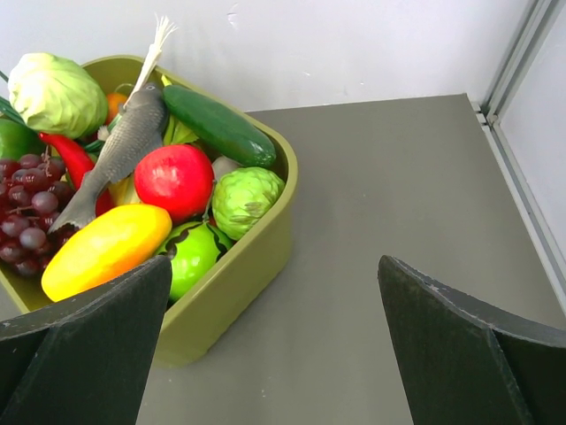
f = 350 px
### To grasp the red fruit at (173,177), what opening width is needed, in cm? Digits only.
7.1

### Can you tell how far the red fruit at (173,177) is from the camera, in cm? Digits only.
31.9

